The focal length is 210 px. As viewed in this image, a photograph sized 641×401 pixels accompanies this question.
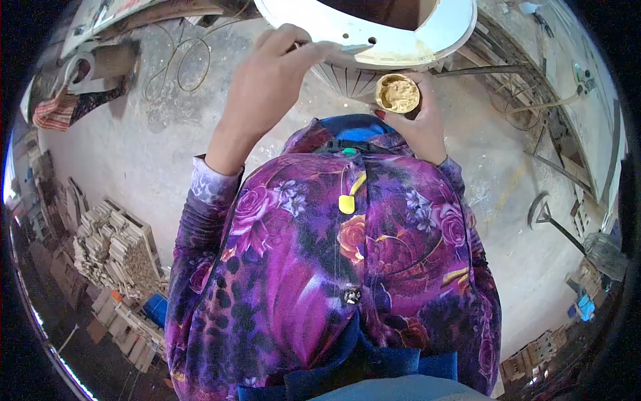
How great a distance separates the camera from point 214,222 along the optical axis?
0.238 meters

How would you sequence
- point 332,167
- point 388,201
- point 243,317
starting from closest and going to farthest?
point 243,317, point 388,201, point 332,167

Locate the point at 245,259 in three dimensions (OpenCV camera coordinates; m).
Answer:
(-0.059, 0.043, 0.153)

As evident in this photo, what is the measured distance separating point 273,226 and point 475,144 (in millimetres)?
1427

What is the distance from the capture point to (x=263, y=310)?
0.438 ft

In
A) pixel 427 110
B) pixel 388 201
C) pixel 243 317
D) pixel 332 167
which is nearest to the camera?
pixel 243 317

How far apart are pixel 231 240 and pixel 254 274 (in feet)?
0.132

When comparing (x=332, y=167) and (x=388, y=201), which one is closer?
(x=388, y=201)

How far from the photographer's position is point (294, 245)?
0.151 m

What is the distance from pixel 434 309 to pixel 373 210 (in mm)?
101

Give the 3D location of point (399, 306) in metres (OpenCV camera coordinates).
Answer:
(0.060, 0.076, 0.134)

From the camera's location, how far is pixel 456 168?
243 mm

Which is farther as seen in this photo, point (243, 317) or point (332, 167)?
point (332, 167)

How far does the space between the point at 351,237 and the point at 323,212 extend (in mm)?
29

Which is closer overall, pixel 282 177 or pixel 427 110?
pixel 282 177

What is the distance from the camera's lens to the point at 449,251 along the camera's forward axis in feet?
0.488

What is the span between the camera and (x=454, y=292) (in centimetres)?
14.1

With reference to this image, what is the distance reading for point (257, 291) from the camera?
5.52 inches

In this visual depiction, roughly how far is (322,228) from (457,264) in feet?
0.413

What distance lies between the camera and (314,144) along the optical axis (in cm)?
27.3

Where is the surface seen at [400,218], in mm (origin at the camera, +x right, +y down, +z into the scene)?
(65, 10, 157)

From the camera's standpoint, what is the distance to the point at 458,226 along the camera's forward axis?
15.8 centimetres

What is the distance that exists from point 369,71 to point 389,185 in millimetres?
177
